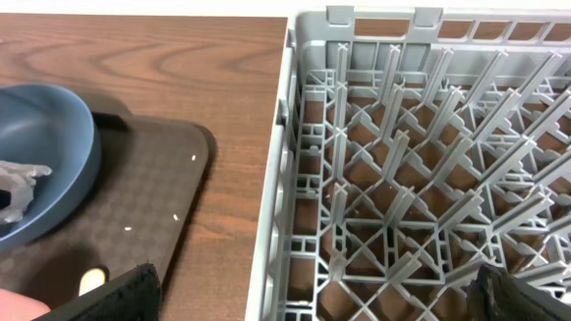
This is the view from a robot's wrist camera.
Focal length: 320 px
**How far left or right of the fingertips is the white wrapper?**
My estimate is 29.8 cm left.

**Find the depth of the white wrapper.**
Estimated at 31.9 cm.

